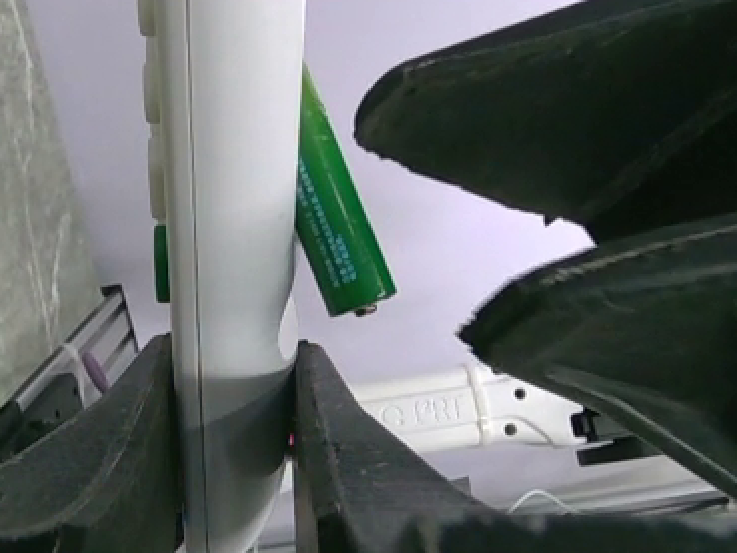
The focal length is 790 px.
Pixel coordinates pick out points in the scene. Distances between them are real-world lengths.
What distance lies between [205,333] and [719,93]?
105mm

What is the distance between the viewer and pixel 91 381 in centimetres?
60.4

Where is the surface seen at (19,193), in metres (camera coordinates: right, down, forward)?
(-0.253, -0.060, 0.542)

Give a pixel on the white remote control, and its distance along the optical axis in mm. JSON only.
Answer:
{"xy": [229, 79], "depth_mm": 89}

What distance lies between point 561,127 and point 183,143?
0.241 ft

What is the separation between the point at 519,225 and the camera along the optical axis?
74.9 cm

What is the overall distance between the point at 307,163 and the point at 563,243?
2.217 feet

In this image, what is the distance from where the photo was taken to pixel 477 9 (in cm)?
68.7

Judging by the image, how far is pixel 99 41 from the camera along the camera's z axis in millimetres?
672

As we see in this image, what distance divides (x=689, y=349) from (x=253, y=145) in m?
0.064

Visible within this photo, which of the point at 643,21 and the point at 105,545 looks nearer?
the point at 105,545

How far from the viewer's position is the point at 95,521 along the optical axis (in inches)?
2.53

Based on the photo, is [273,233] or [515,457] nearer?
[273,233]

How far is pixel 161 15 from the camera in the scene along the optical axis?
0.084 meters

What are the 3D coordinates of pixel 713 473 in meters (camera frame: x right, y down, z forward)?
(0.053, 0.030, 0.128)

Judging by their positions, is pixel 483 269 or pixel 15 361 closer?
pixel 15 361

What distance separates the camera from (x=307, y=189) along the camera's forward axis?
0.111 metres

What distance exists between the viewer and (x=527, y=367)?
0.099 meters
